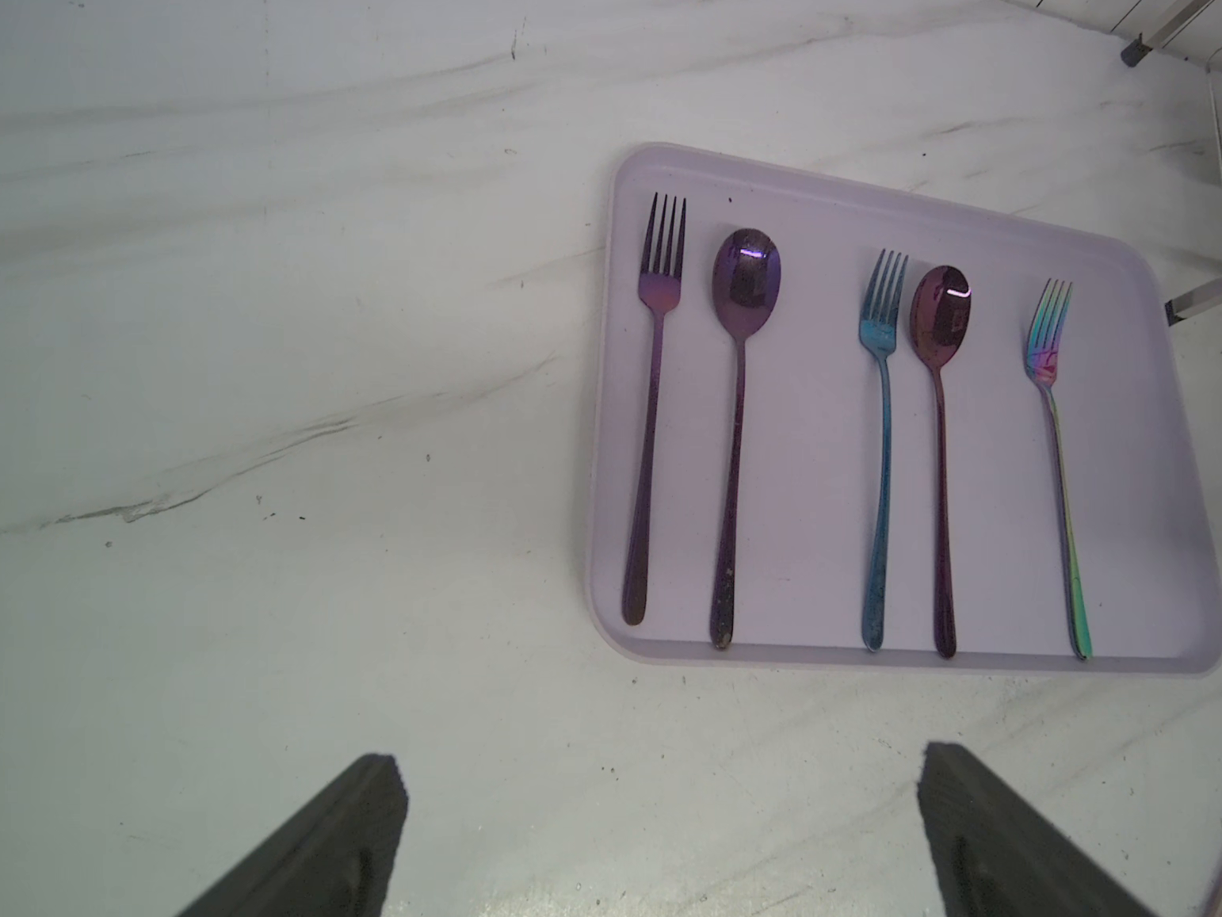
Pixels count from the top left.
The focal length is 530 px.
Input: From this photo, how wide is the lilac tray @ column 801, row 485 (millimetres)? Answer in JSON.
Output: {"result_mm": 272}
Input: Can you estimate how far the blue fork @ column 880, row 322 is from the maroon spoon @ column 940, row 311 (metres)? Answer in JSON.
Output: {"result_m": 0.033}
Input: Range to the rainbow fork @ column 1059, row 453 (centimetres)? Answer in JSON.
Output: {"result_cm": 32.5}
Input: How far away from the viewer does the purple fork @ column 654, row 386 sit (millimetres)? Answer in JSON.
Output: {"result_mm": 278}
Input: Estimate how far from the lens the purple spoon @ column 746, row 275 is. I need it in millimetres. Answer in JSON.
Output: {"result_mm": 289}
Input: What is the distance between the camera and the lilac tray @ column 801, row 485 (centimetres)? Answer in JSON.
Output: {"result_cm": 28.7}
